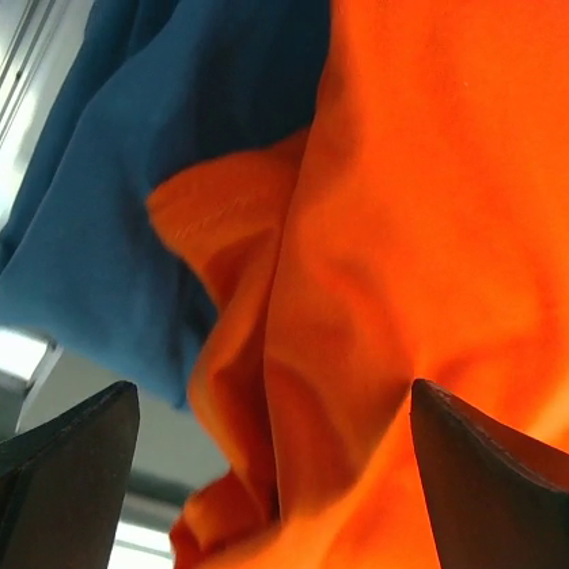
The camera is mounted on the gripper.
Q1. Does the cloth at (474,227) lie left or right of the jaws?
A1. For the cloth at (474,227), it's right.

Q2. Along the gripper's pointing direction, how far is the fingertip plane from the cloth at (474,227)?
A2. 2 centimeters along the approach axis.

